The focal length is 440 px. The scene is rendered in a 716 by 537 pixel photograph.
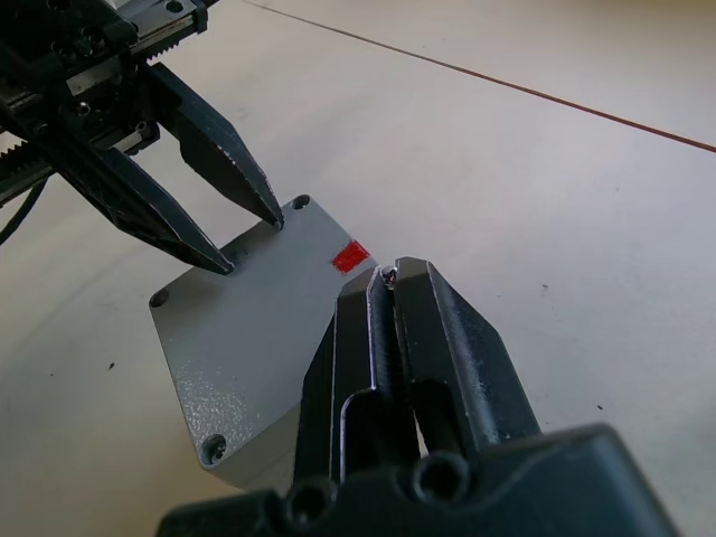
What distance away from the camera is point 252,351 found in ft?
0.41

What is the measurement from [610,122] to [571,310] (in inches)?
4.75

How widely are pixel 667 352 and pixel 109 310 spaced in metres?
0.26

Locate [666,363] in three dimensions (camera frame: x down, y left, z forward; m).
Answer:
(0.033, -0.102, 0.143)

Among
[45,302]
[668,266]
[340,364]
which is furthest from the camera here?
[45,302]

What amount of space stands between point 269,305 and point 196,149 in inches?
2.73

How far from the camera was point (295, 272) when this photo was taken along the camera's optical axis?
0.14 meters

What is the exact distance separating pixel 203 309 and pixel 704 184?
0.21 meters

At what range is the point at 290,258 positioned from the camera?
142 millimetres

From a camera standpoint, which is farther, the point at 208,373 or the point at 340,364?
the point at 208,373

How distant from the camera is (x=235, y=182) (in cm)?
15.6

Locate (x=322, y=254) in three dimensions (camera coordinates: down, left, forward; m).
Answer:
(-0.003, 0.011, 0.140)

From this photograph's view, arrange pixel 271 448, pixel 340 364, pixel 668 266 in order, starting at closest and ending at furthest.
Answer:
pixel 340 364
pixel 271 448
pixel 668 266

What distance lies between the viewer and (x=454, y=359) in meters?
0.06

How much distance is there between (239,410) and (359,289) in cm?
5.2

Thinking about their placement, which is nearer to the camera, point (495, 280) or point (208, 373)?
point (208, 373)

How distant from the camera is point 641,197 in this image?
19.0cm

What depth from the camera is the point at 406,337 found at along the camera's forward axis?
2.80 inches

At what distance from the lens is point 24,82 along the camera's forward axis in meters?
0.12

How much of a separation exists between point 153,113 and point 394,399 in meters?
0.15

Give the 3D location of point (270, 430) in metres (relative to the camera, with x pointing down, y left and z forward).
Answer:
(0.042, 0.022, 0.110)

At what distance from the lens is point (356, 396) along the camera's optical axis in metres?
0.06

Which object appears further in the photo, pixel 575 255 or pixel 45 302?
pixel 45 302
